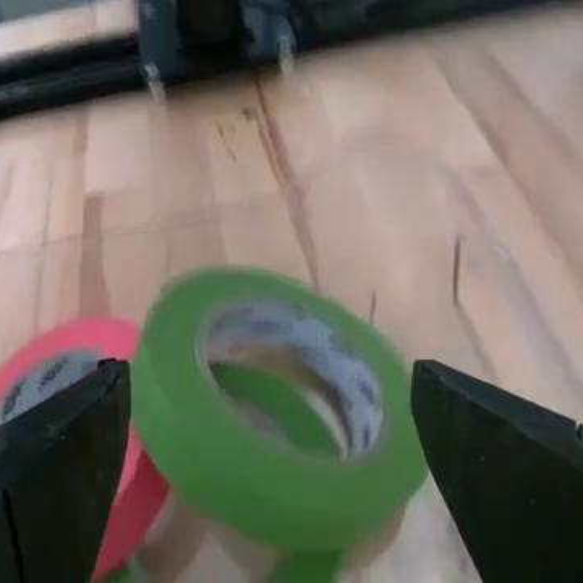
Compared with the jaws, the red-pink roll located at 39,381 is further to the left in the image.
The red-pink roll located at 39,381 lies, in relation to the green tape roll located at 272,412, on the left side of it in the image.
